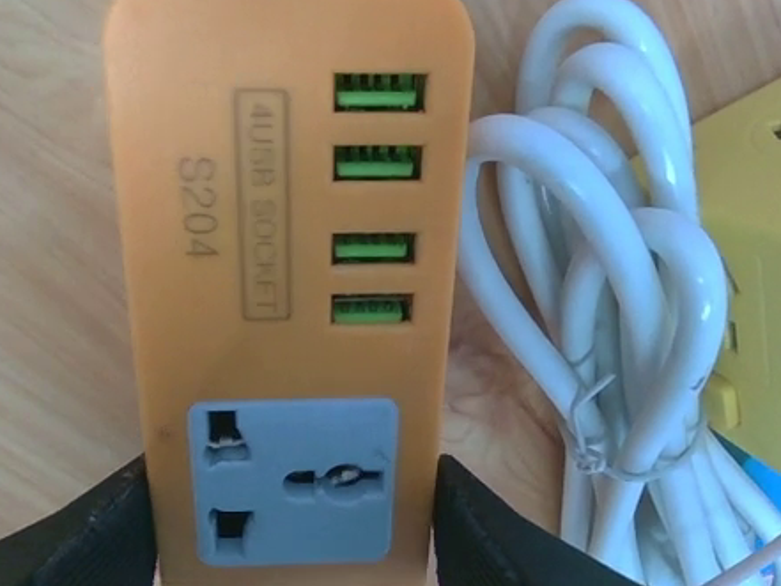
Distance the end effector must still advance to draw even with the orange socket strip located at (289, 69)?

1.0cm from the fingertips.

